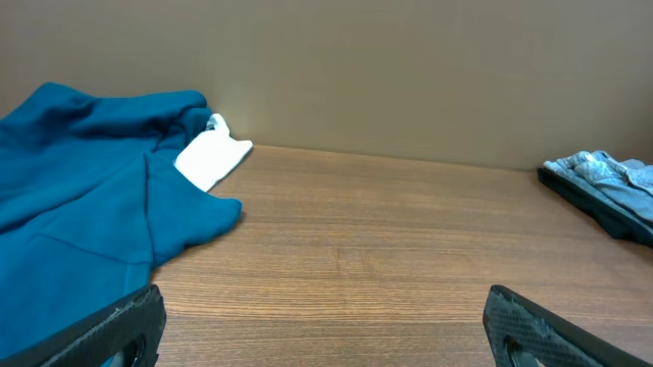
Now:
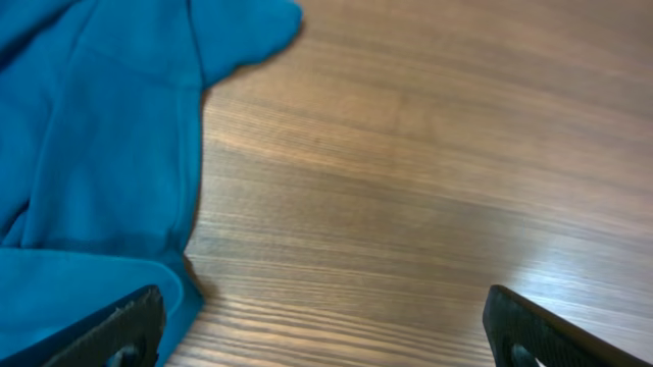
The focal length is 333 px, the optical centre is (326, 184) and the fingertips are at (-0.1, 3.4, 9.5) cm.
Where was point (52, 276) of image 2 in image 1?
out of view
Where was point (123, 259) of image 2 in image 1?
out of view
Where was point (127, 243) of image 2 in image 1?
out of view
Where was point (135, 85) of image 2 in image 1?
[85, 263]
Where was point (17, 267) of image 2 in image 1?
out of view
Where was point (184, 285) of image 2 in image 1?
out of view
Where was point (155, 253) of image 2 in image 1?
out of view
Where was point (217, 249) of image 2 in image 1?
out of view
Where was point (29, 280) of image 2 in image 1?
out of view
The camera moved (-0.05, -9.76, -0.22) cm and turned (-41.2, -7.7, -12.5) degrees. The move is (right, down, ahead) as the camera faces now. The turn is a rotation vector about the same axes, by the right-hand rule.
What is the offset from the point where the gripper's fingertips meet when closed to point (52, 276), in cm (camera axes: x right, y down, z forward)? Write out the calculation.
Match in image 1: out of view, so can't triangulate
Estimated depth ≈ 20.7 cm
Right of the camera ≈ -17.3 cm
Down from the camera ≈ 5.9 cm
From the fingertips = (right, down, depth) − fingertips = (-17.3, 5.9, 20.7) − (-0.1, 3.4, 9.5) = (-17.2, 2.5, 11.2) cm
Is that point where the fingertips would close? no
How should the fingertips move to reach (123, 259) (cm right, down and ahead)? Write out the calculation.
Match in image 1: out of view, so can't triangulate
Estimated depth ≈ 22.0 cm
Right of the camera ≈ -13.6 cm
Down from the camera ≈ 5.0 cm
From the fingertips = (right, down, depth) − fingertips = (-13.6, 5.0, 22.0) − (-0.1, 3.4, 9.5) = (-13.5, 1.6, 12.5) cm
Is that point where the fingertips would close? no
